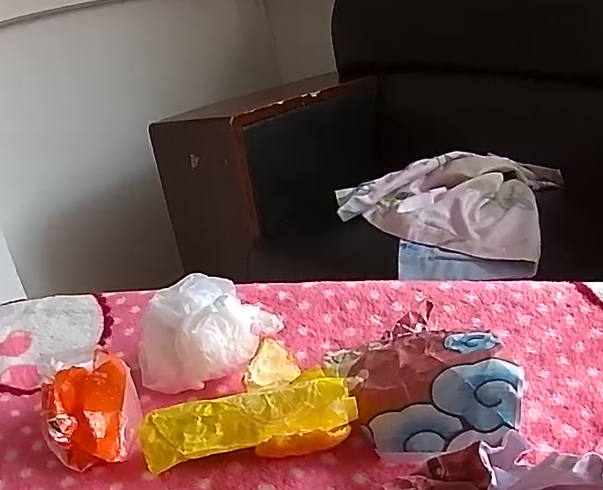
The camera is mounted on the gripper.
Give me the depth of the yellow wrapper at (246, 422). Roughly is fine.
About 21 cm.
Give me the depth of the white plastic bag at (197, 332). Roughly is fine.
About 25 cm.
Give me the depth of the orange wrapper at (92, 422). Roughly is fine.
About 21 cm.
